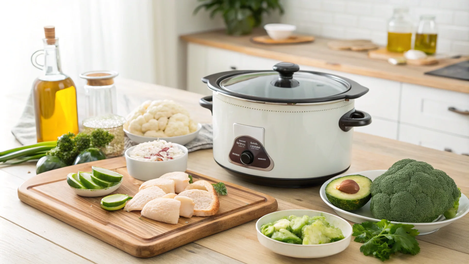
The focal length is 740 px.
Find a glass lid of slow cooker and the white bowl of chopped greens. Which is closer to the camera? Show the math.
Glass lid of slow cooker: pixel (285, 84), depth ≈ 159.2 cm
White bowl of chopped greens: pixel (303, 233), depth ≈ 129.8 cm
Comparison: 129.8 < 159.2
Closer: white bowl of chopped greens
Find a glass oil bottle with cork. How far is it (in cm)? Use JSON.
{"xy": [53, 93], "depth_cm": 179.0}
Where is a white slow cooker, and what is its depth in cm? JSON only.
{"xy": [284, 124], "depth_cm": 150.9}
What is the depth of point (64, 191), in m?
1.541
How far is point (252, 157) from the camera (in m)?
1.556
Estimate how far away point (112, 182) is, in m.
1.512
